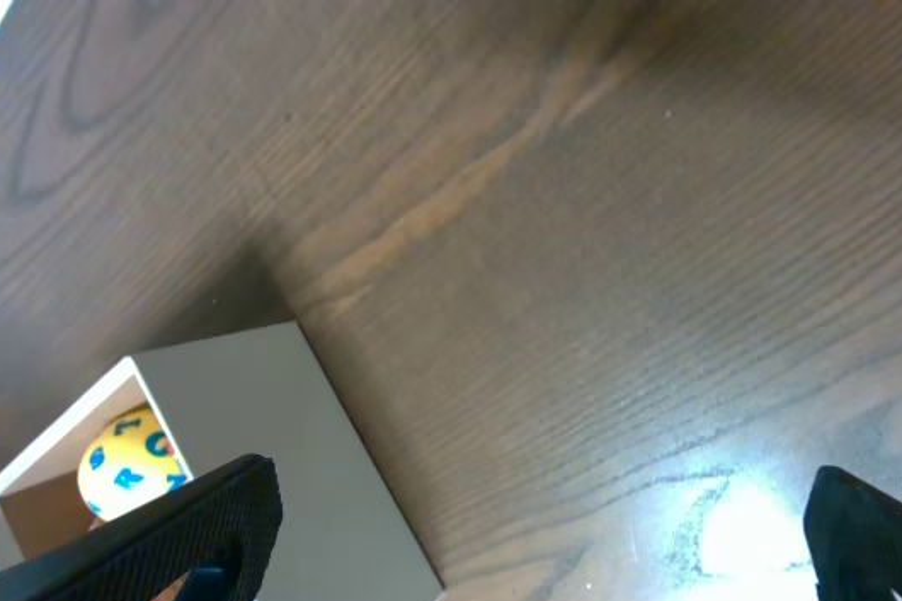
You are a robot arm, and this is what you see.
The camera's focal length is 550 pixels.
the box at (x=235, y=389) L-R distance from jaws:
Left 15 cm
the yellow lettered ball lateral position vs fingertips:
Left 21 cm
fingertip approach offset of the yellow lettered ball:
15 cm
